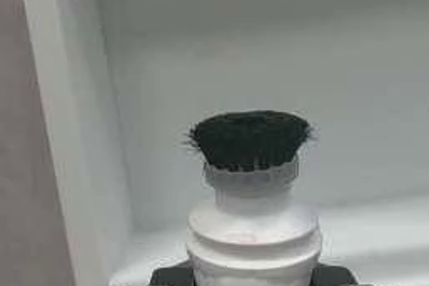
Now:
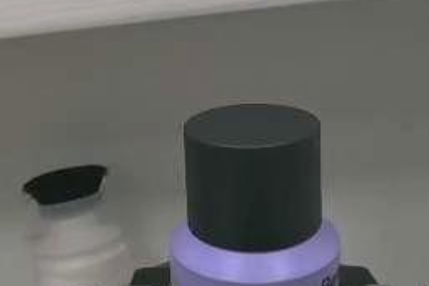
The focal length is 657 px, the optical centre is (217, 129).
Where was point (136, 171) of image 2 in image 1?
out of view
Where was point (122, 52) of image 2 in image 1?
out of view
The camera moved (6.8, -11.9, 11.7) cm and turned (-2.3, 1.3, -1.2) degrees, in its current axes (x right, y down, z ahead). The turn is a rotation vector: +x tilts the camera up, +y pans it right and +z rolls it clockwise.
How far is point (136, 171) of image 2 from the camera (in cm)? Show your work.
Same point in image 1: out of view, so can't triangulate
Depth by eye ≈ 29.1 cm
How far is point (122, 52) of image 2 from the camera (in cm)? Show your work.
Same point in image 1: out of view, so can't triangulate
Depth by eye ≈ 28.3 cm
